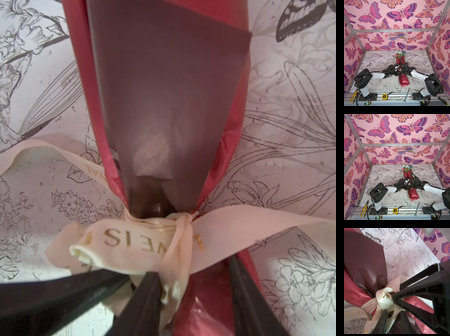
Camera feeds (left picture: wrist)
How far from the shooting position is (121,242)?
0.09 m

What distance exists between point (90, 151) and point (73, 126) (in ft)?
0.11

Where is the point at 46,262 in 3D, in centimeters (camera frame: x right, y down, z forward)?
(-12.8, 9.6, 22.9)

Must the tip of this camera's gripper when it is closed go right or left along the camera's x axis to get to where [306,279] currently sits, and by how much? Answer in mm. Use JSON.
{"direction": "right", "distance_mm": 77}

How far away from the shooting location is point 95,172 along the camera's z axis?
0.628 feet

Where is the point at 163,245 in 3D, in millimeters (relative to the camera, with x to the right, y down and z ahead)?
(-2, 35, 94)

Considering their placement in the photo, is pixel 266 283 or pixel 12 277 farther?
pixel 12 277

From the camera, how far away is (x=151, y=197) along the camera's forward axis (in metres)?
0.10

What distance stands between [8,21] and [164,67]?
289mm

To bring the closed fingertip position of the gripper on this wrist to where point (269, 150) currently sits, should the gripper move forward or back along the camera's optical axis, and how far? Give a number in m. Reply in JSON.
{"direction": "forward", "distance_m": 0.027}

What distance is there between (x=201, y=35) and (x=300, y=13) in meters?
0.10

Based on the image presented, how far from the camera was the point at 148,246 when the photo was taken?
9.2 centimetres

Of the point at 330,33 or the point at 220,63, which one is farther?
the point at 330,33

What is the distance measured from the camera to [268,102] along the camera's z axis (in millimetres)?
121

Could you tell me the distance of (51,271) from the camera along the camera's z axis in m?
0.23

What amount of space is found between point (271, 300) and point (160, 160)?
12.2cm

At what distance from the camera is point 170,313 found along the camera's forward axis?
9.0cm

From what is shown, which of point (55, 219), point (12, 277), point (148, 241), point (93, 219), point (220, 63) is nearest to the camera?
point (220, 63)

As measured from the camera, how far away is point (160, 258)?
0.295 ft

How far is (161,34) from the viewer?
0.228 ft

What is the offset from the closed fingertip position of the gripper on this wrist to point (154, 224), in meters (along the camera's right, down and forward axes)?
(-0.019, -0.021, 0.008)

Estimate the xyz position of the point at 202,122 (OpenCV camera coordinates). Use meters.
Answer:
(0.015, -0.018, 0.077)

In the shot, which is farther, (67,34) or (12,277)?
(12,277)

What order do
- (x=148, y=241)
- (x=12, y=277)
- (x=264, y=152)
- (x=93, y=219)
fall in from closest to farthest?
(x=148, y=241) < (x=264, y=152) < (x=93, y=219) < (x=12, y=277)

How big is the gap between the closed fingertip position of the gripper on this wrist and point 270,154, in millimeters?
85

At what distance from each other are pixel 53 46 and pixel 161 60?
0.20 metres

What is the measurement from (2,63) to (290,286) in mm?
370
